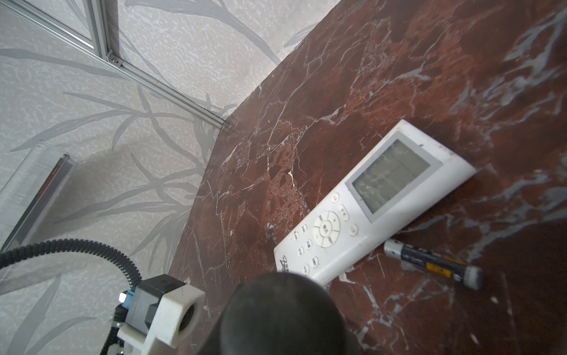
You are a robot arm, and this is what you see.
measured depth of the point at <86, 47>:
59.6 centimetres.
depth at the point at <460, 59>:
13.8 centimetres.
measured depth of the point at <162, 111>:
71.5 centimetres.
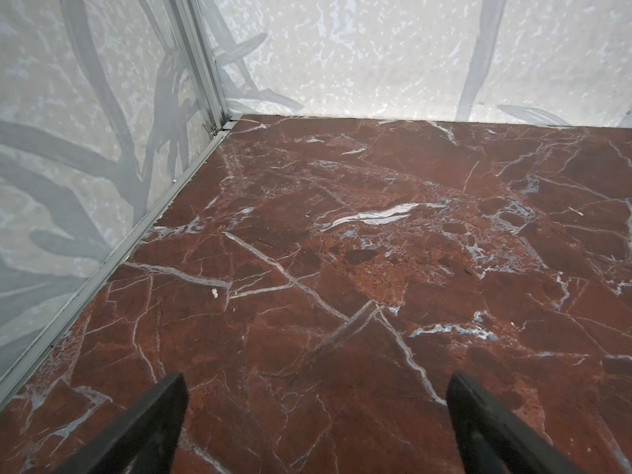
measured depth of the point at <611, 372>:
15.8 centimetres.
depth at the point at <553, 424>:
14.4 centimetres.
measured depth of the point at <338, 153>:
33.1 centimetres.
